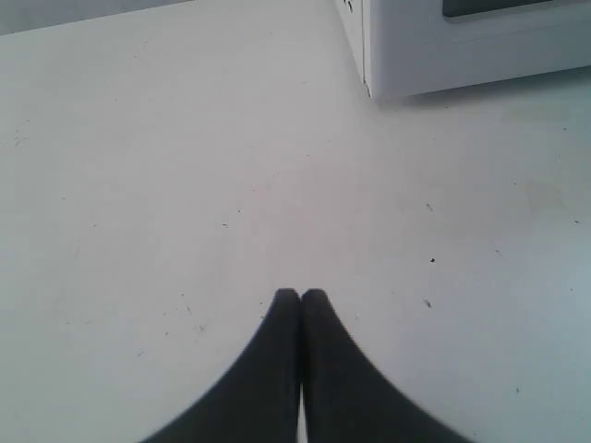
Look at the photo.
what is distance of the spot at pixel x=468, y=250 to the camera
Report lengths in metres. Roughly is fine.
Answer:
0.30 metres
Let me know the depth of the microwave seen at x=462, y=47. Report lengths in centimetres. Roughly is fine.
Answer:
40 centimetres
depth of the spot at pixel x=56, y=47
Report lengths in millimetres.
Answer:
620 millimetres
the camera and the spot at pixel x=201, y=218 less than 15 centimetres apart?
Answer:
No
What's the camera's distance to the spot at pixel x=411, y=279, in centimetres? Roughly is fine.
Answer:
29 centimetres
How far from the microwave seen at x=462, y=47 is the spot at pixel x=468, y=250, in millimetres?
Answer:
194 millimetres
